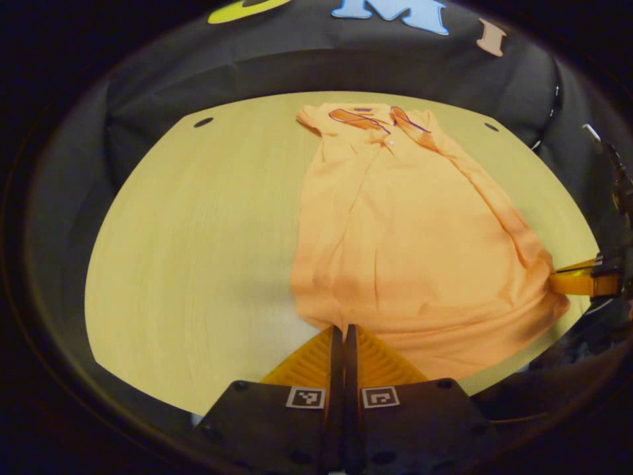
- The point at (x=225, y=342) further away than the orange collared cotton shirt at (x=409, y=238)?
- No
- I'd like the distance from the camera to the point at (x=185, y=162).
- Around 349 millimetres
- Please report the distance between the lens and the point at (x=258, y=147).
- Around 343 millimetres
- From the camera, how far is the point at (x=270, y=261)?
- Around 214 millimetres
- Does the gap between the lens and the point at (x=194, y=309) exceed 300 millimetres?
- No
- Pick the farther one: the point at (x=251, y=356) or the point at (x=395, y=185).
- The point at (x=395, y=185)
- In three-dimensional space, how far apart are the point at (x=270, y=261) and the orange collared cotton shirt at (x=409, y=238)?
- Around 153 millimetres
